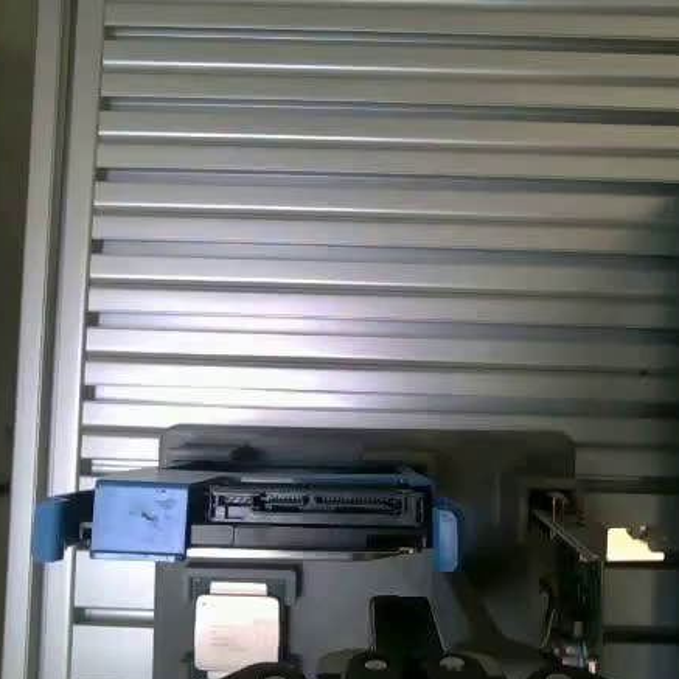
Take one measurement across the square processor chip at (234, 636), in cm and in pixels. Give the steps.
Physical size ~ 4.3 cm
Opposite edges: (194, 636), (282, 636)
Apparent size = 282 - 194 = 88 px
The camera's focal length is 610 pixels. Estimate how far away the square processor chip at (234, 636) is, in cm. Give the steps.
Depth = focal length * physical size / apparent size = 610 * 4.3 / 88 = 29.8 cm
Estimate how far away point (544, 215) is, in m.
0.333
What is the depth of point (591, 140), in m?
0.333
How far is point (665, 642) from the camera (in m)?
0.322
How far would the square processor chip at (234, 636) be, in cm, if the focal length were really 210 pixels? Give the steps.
Depth = focal length * physical size / apparent size = 210 * 4.3 / 88 = 10.3 cm
